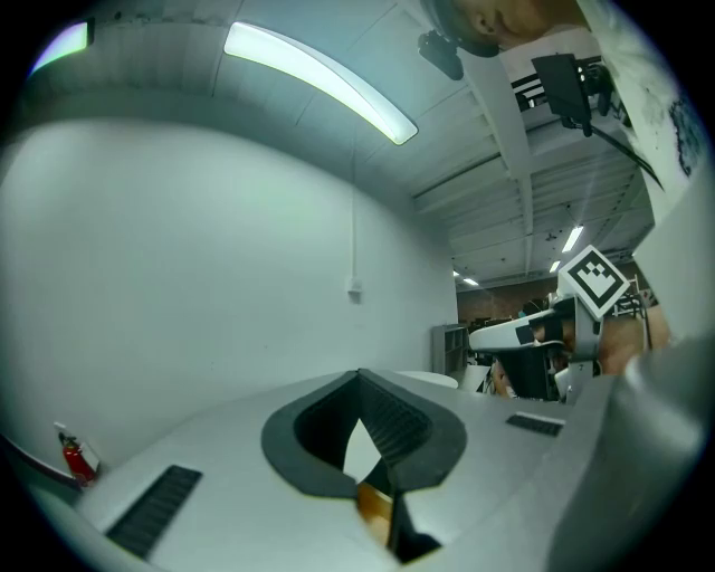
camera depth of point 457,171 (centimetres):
145.4
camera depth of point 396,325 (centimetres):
135.4
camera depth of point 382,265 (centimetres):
135.7
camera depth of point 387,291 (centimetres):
134.7
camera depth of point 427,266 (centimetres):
188.4
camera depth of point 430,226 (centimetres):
219.1
